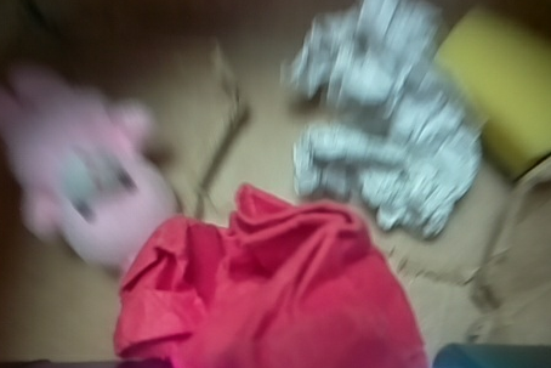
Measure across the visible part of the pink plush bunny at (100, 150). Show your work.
Actual span ≈ 4.8 cm
Edge pixels: (21, 185), (152, 129)
Apparent span = √((152 − 21)² + (185 − 129)²) = 142 px
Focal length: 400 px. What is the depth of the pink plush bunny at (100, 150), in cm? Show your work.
Depth = focal length × actual span ÷ apparent span = 400 × 4.8 ÷ 142 = 13.5 cm
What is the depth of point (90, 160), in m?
0.12
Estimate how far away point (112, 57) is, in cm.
15.7
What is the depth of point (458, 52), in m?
0.12
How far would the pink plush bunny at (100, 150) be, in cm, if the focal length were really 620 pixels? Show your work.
Depth = focal length × actual span ÷ apparent span = 620 × 4.8 ÷ 142 = 21.0 cm
